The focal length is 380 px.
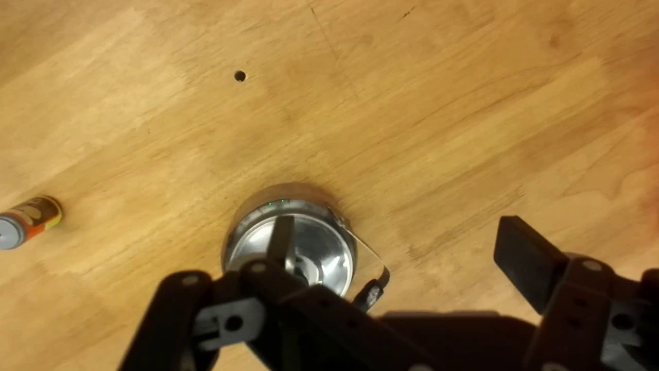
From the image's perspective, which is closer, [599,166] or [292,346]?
[292,346]

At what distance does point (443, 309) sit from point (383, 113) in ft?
0.725

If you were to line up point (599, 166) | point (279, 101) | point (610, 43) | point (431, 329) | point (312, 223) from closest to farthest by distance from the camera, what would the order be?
point (431, 329), point (312, 223), point (279, 101), point (610, 43), point (599, 166)

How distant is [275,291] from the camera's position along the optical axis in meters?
0.102

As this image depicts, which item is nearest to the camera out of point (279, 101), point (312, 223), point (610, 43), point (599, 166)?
point (312, 223)

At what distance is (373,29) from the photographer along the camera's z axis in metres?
0.323

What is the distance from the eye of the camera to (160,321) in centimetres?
8.9

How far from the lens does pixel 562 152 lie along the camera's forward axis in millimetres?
375

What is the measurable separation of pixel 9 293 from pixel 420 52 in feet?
1.410

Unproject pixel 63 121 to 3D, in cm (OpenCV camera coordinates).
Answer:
(-22.2, -5.5, 31.3)

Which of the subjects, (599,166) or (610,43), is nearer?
(610,43)

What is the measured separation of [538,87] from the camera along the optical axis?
35.4 cm

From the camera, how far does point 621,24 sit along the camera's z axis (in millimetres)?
348

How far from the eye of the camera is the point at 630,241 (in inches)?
16.23

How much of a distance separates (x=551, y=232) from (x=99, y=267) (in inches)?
17.64

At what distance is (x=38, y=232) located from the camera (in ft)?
0.987

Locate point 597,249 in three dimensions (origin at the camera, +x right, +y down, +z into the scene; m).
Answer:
(0.288, 0.066, 0.410)

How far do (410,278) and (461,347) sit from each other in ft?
1.040

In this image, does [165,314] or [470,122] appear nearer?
[165,314]

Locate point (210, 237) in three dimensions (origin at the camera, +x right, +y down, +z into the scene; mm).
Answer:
(-113, 46, 354)

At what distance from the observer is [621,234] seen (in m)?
0.408

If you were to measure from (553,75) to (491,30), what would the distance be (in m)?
0.076

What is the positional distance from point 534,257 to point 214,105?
27.4 centimetres
